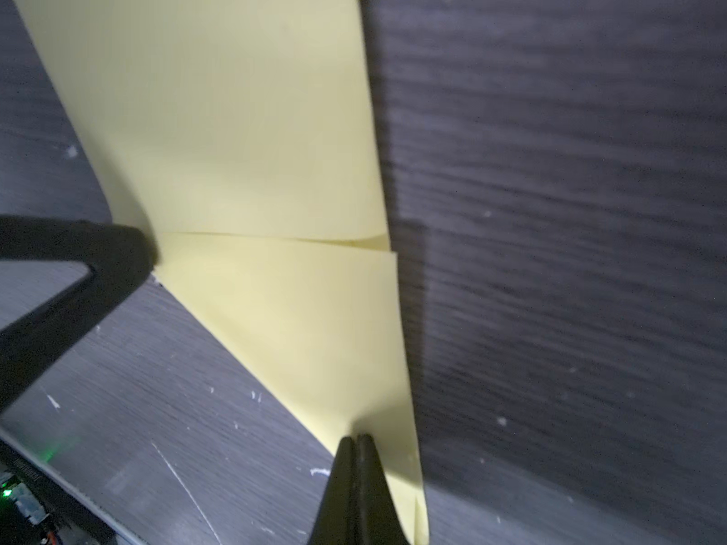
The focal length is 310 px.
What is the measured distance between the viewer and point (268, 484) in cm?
12.5

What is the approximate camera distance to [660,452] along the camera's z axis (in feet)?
0.202

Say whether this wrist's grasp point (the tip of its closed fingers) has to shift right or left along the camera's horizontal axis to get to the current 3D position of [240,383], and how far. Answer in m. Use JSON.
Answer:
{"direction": "left", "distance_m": 0.043}

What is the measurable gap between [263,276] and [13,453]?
0.363m

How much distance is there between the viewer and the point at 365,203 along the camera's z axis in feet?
0.214

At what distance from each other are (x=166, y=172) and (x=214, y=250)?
0.072ft

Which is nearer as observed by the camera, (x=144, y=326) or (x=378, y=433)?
(x=378, y=433)

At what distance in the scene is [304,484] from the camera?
11.5 centimetres

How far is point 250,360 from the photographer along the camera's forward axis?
0.329ft

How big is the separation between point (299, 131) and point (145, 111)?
43 millimetres

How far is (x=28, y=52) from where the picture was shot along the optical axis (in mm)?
88

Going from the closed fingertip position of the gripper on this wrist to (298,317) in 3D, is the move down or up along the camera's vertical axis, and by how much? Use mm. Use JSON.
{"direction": "up", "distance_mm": 40}

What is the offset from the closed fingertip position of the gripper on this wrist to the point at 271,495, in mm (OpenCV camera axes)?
(-37, 36, 33)

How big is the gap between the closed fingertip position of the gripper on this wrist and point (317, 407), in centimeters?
1.8

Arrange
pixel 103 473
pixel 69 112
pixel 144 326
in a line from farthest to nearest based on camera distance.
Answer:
pixel 103 473, pixel 144 326, pixel 69 112

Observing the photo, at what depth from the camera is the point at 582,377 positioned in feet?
0.206

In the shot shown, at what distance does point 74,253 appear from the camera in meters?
0.079

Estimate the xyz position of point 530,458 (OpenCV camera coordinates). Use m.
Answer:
(0.041, 0.043, 0.074)

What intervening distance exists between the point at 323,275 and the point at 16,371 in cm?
7.9

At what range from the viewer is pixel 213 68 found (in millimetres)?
63

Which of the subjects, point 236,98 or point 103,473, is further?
point 103,473

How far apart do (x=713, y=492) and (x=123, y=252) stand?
14.9 centimetres

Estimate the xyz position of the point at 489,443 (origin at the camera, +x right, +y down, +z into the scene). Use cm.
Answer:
(3.2, 4.1, 7.7)

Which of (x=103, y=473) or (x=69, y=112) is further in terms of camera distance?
(x=103, y=473)

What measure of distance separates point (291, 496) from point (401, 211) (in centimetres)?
11.7

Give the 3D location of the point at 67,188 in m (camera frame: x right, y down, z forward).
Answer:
(-0.103, -0.027, 0.106)

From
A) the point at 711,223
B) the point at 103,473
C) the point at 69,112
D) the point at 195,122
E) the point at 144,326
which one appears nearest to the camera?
the point at 711,223
